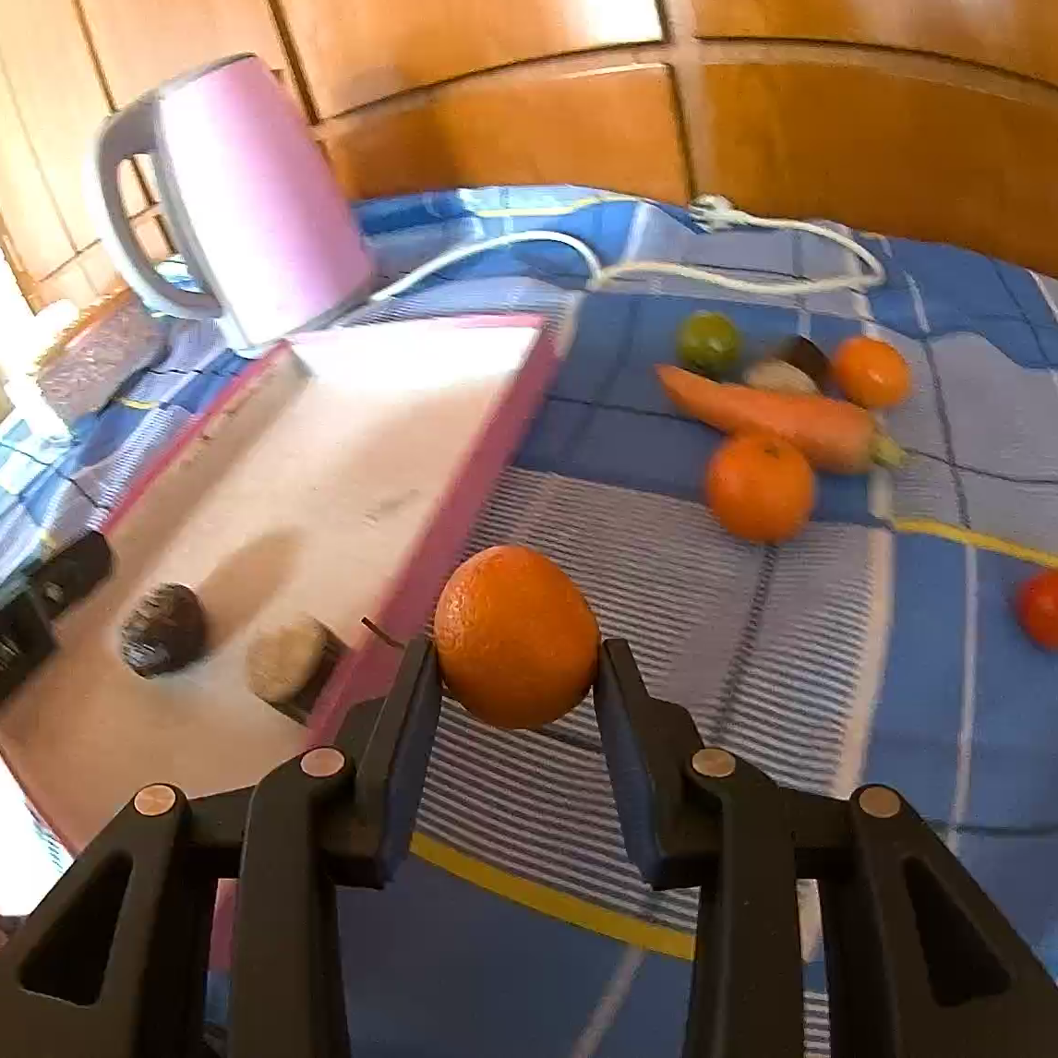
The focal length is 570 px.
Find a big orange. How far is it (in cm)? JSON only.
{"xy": [515, 626], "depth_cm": 10.8}
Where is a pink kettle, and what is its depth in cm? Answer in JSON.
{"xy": [263, 230], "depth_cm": 35.3}
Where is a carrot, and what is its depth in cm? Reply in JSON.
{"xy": [838, 435], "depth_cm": 19.5}
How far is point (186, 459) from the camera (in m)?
0.285
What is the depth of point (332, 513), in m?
0.246
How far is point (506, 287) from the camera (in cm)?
34.9
